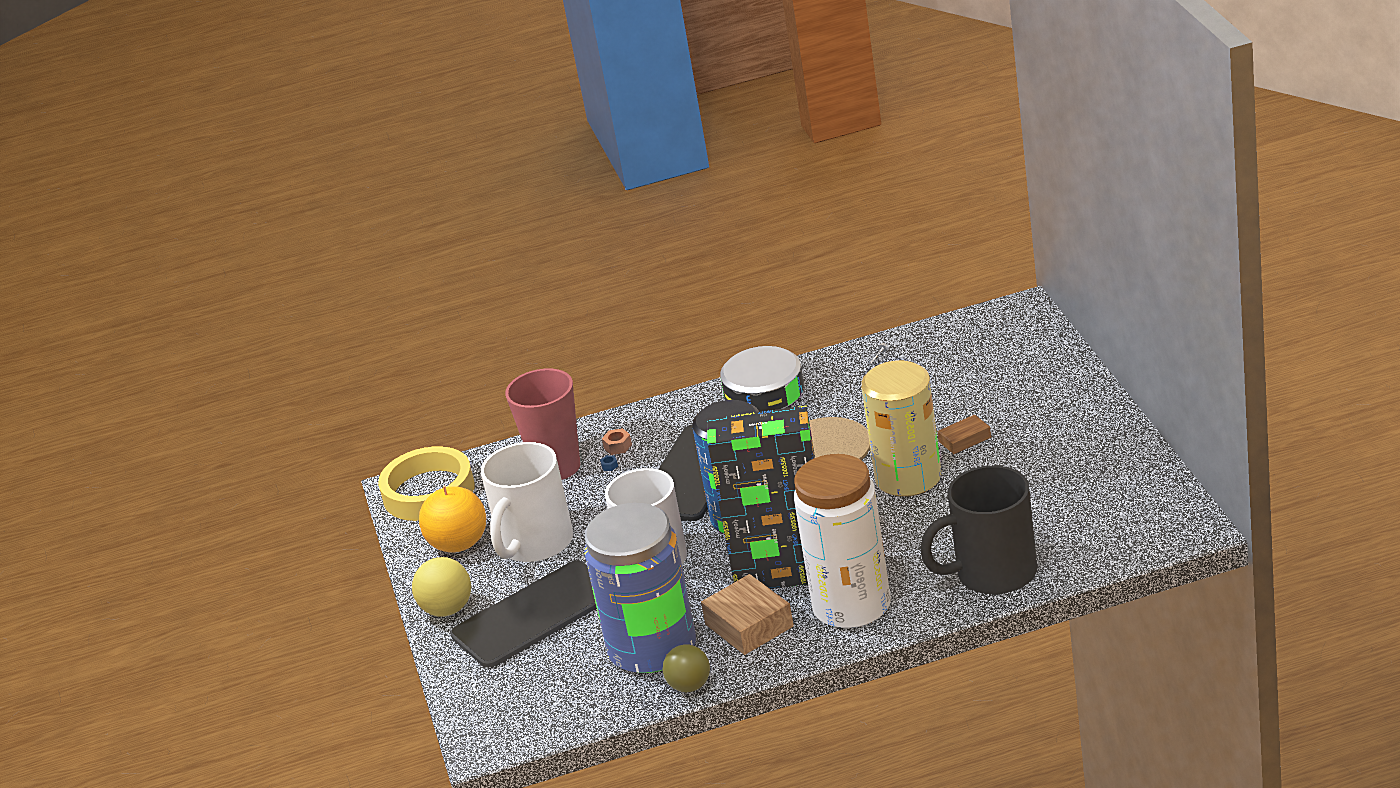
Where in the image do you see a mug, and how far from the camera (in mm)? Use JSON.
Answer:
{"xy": [526, 502], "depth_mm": 2462}

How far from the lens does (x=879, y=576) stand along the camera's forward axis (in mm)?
2319

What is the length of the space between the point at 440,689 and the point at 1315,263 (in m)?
2.311

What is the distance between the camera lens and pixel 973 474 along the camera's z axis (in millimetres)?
2358

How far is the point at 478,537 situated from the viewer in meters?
2.518

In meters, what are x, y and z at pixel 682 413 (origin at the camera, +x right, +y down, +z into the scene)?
(-0.018, 0.021, 2.677)

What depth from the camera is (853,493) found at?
225.8 cm

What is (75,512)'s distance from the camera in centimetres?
419.1

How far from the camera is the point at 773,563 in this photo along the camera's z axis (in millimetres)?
2389

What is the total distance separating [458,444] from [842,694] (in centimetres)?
95.0

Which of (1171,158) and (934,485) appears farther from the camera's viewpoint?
(934,485)

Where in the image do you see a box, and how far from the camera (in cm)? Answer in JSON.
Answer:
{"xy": [761, 491], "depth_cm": 234.3}

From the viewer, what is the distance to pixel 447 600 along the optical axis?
7.933 ft

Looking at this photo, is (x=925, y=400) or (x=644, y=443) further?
(x=644, y=443)

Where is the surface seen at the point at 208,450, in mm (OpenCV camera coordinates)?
(-827, 95, 4284)

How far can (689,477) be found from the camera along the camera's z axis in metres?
2.564

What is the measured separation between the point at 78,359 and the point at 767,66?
147.6cm

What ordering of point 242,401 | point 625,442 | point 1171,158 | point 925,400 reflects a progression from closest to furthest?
point 1171,158 < point 925,400 < point 625,442 < point 242,401

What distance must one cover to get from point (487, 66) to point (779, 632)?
317.9 cm
